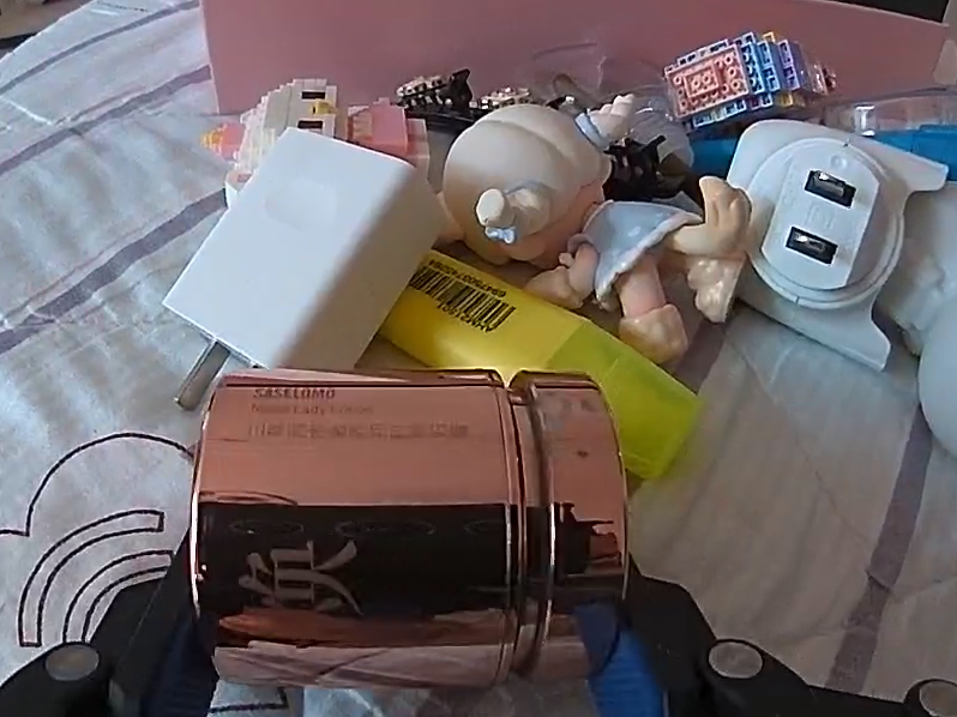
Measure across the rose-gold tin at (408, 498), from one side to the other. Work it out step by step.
Physical size ≈ 3.9 cm
Edge pixels: (408, 685), (409, 373)
Size in pixels = √((409 - 408)² + (685 - 373)²) = 312 px
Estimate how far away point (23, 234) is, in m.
0.19
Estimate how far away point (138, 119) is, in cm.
22.9
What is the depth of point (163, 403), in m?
0.15
